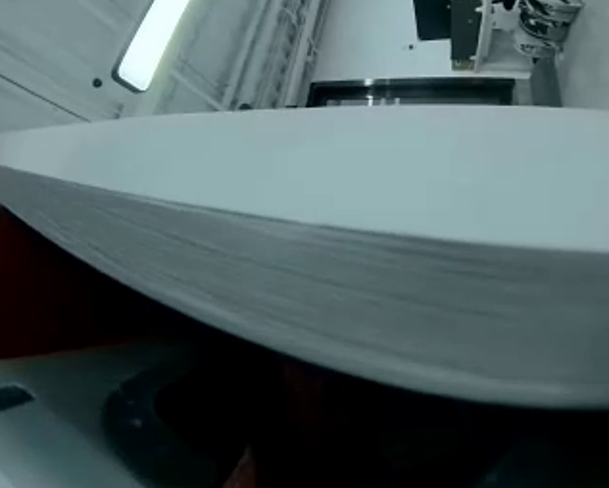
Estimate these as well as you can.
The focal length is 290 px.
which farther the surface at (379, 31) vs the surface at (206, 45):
surface at (379, 31)
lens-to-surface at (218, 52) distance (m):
2.1
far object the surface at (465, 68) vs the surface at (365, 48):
surface at (365, 48)
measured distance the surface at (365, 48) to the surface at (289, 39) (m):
1.0
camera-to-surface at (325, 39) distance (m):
3.1
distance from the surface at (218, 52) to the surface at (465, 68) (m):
2.6
